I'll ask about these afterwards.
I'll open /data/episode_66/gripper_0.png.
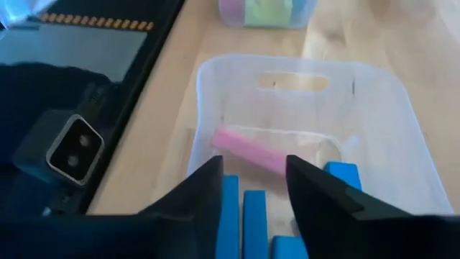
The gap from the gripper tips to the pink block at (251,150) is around 10.3 cm.
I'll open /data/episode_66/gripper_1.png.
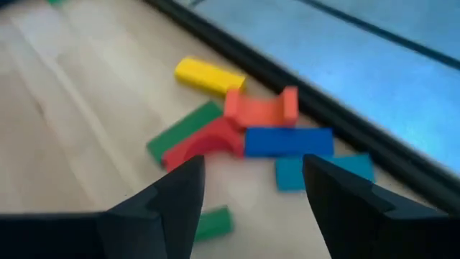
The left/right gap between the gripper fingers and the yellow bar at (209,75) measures 3.3 cm to the left.
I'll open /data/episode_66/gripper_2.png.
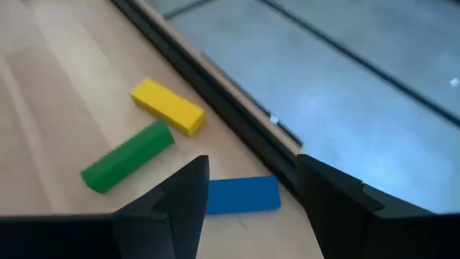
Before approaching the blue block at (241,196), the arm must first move 0.3 cm to the left and 5.7 cm down.
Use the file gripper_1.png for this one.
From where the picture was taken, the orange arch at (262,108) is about 21.4 cm away.
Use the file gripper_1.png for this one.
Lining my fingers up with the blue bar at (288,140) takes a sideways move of 3.7 cm to the right.
